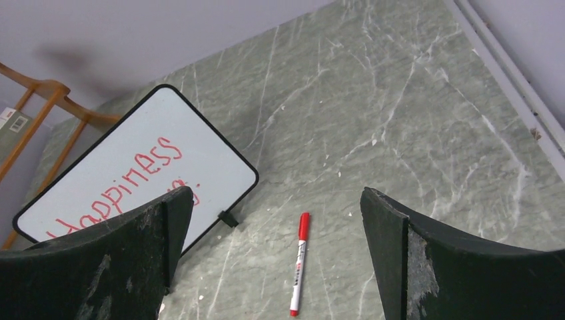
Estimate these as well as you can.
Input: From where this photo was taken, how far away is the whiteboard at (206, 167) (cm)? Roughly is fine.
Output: 45 centimeters
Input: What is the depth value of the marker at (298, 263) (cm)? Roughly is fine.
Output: 41 centimeters
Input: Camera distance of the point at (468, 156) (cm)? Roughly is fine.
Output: 40 centimeters
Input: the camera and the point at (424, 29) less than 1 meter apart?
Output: yes
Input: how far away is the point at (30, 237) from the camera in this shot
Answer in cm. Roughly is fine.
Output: 40 centimeters
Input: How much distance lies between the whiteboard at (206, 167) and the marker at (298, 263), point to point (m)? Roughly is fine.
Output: 0.20 meters
